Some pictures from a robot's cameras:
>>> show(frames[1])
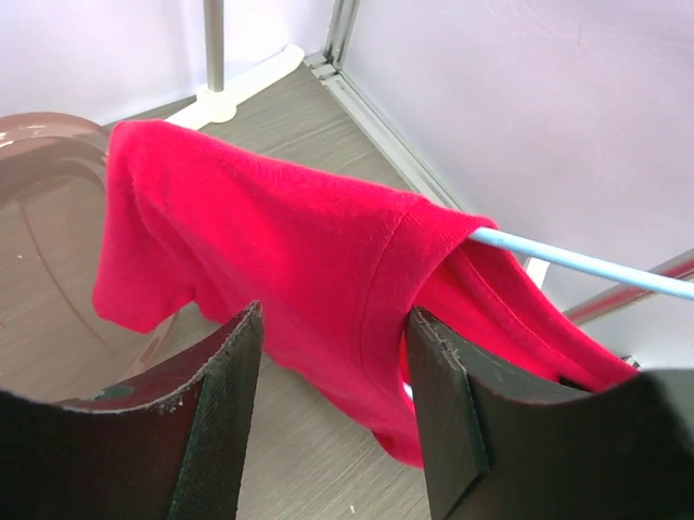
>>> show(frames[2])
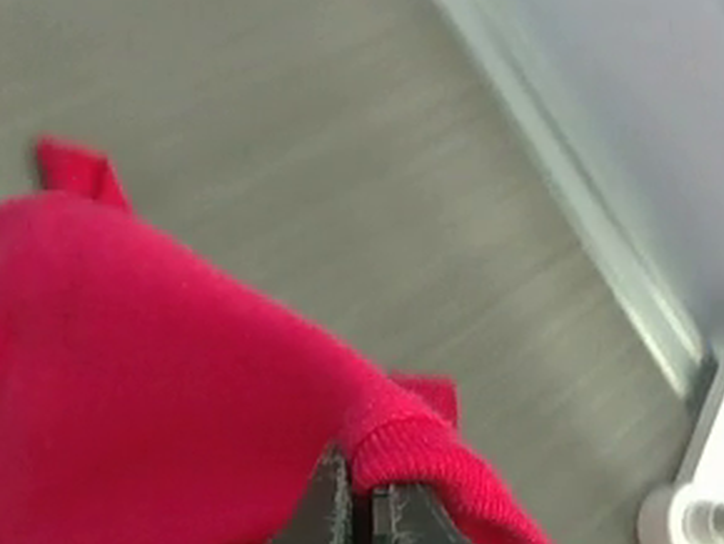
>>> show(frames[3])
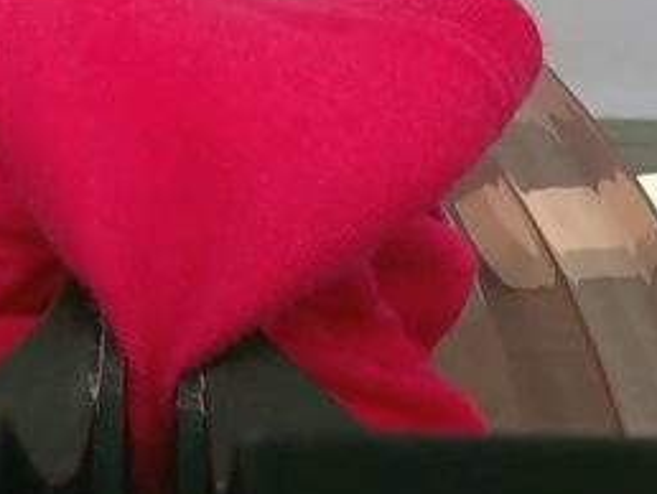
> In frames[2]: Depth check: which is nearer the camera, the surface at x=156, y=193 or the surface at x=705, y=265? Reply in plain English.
It's the surface at x=156, y=193.
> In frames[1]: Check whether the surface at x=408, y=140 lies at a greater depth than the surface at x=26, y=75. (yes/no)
Yes.
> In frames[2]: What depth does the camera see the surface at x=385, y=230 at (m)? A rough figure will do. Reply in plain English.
Around 0.58 m.
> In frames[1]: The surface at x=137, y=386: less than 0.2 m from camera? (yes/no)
Yes.
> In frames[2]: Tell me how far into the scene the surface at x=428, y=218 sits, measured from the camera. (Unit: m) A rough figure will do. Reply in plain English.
Its depth is about 0.59 m.
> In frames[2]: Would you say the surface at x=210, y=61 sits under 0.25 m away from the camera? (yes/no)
No.
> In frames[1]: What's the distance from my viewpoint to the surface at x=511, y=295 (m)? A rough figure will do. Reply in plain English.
It's 0.14 m away.
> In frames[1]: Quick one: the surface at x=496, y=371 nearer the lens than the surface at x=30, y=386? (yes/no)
Yes.
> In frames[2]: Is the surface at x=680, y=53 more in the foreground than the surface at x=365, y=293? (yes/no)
No.
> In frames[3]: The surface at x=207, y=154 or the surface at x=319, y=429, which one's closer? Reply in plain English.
the surface at x=319, y=429
